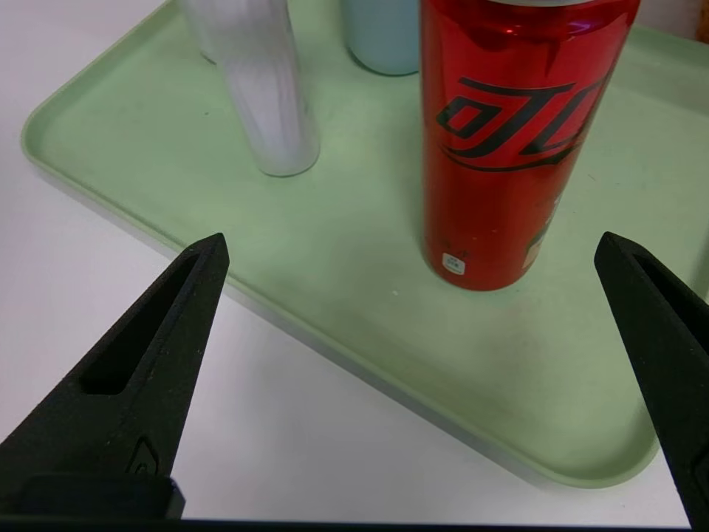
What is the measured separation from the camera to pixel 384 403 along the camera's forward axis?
212 mm

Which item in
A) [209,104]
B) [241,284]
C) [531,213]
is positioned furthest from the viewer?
[209,104]

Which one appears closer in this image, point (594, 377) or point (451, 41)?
point (451, 41)

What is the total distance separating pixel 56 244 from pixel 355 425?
0.195 m

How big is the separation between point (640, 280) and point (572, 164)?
0.079 metres

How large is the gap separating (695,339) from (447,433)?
0.453 feet

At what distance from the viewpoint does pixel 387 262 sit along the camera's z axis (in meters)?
0.242

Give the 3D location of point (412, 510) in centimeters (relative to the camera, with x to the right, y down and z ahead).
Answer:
(2.3, 9.8, 19.0)

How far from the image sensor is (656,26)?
30.6 cm

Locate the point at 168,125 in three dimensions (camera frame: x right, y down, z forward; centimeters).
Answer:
(-11.6, -8.7, 30.2)

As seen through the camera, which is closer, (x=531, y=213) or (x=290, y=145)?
(x=531, y=213)

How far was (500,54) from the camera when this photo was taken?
114 millimetres

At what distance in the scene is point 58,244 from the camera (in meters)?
0.270

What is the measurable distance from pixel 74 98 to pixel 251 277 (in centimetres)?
18.9

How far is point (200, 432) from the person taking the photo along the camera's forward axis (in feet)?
0.702

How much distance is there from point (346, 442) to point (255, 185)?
14.9 centimetres

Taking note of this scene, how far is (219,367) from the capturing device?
0.227 metres

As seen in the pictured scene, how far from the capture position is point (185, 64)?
0.328 meters

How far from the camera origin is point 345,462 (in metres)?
0.201

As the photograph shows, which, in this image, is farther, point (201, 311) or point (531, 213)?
point (531, 213)

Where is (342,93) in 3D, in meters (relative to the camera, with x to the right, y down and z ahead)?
(-0.007, -0.108, 0.301)

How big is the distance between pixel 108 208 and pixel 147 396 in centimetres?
22.1

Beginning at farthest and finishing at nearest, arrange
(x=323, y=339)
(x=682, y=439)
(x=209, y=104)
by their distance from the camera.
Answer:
1. (x=209, y=104)
2. (x=323, y=339)
3. (x=682, y=439)
